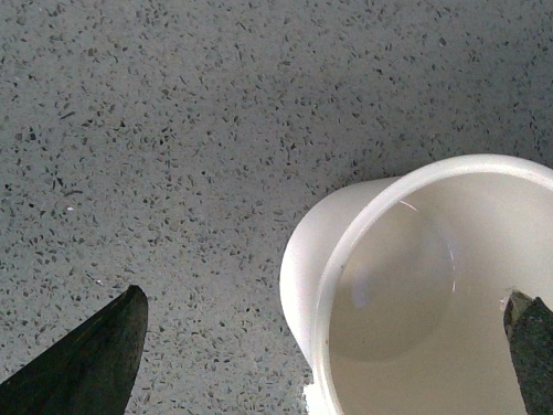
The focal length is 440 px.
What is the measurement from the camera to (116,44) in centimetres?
17.8

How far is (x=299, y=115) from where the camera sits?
0.616 feet

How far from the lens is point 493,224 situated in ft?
0.51

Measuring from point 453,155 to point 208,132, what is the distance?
0.11m

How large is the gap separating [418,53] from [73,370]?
7.26 inches

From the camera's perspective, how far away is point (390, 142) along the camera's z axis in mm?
194

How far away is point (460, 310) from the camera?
19.1cm

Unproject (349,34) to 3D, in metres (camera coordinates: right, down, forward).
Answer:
(0.032, -0.075, 0.192)

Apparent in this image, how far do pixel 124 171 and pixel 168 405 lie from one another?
9.7 cm

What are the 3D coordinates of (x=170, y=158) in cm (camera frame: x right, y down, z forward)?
(-4.3, -2.0, 18.0)

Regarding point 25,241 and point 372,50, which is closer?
point 25,241

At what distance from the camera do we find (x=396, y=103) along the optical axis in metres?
0.20

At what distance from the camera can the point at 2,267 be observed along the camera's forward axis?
170 millimetres

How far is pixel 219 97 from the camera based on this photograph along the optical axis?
0.18m

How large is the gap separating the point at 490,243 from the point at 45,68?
0.19 m

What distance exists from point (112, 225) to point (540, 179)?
14.8 cm

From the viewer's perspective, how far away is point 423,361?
185mm

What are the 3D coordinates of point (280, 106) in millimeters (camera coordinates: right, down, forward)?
(2, -43, 187)

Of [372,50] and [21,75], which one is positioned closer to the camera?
[21,75]

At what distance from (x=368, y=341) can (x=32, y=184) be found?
15.2 cm
